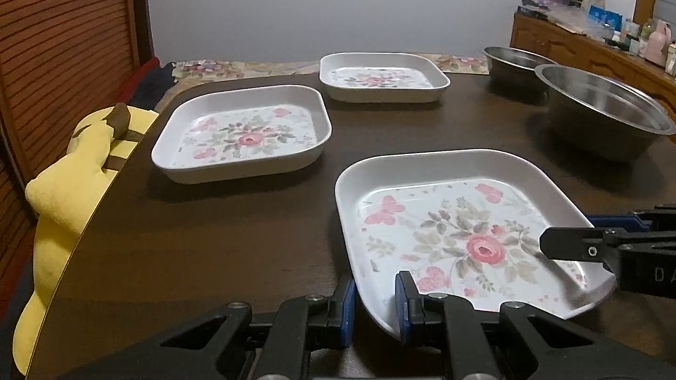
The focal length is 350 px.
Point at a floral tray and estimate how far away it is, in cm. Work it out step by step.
Position in the image: (351, 77)
Endpoints: (319, 77), (447, 77)
Apparent size = 447 - 319 = 128 px
Real size ≈ 16.0 cm
Depth = focal length × real size / apparent size = 350 × 16.0 / 128 = 43.8 cm
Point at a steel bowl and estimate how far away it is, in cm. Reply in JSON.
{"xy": [602, 116], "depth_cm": 25.8}
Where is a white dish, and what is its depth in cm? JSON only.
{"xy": [461, 220], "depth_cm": 21.3}
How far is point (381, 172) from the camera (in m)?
0.230
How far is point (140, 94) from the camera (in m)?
0.907
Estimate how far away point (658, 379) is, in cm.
4.8
